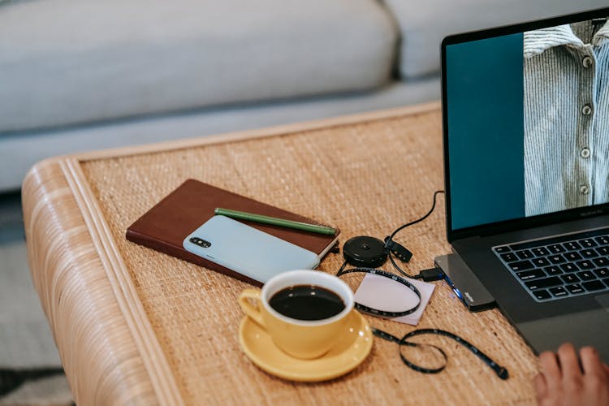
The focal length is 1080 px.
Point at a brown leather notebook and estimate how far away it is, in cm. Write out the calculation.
Position in the image: (200, 210)
Edge pixels: (131, 225), (339, 231)
Span in the image = √((339 − 131)² + (231 − 225)²) = 208 px
True span ≈ 22.6 cm
Depth = focal length × true span / span in the image = 1080 × 22.6 / 208 = 117.3 cm
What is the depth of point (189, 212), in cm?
118.5
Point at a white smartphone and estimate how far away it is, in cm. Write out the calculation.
Position in the image: (247, 248)
Edge pixels: (188, 235), (317, 265)
Span in the image = √((317 − 188)² + (265 − 235)²) = 132 px
True span ≈ 13.7 cm
Depth = focal length × true span / span in the image = 1080 × 13.7 / 132 = 112.1 cm
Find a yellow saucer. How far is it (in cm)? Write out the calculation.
Position in the image: (307, 367)
Edge pixels: (245, 354), (370, 349)
Span in the image = √((370 − 245)² + (354 − 349)²) = 125 px
True span ≈ 11.7 cm
Depth = focal length × true span / span in the image = 1080 × 11.7 / 125 = 101.1 cm
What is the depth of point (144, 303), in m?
1.082
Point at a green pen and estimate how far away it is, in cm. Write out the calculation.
Position in the image: (274, 222)
Edge pixels: (214, 210), (334, 231)
Span in the image = √((334 − 214)² + (231 − 210)²) = 122 px
True span ≈ 13.3 cm
Depth = focal length × true span / span in the image = 1080 × 13.3 / 122 = 117.7 cm
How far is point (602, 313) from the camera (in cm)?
106.7
